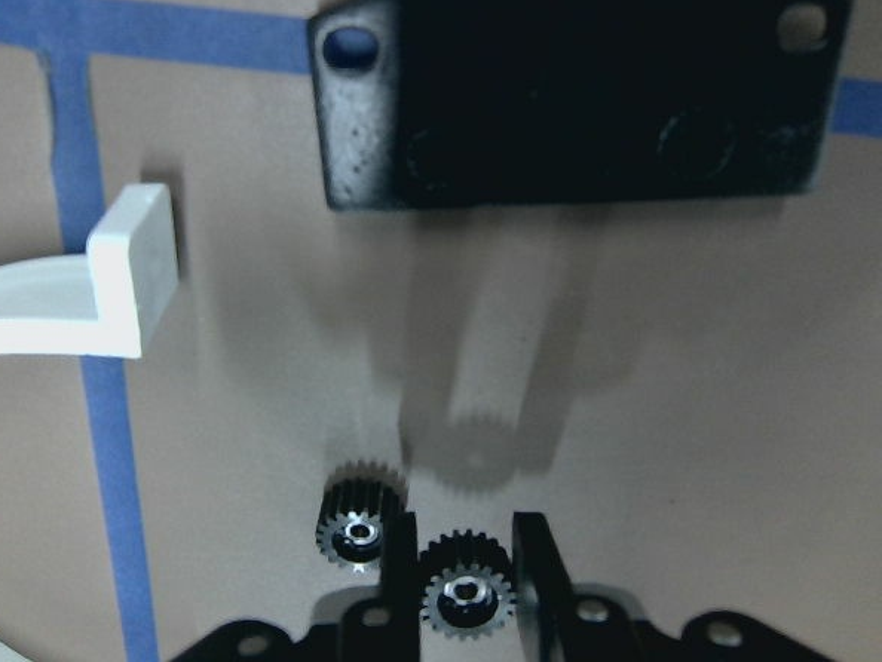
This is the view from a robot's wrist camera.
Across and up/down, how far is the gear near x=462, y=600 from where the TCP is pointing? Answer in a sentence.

Move the gripper 0.1 centimetres left and 0.4 centimetres down.

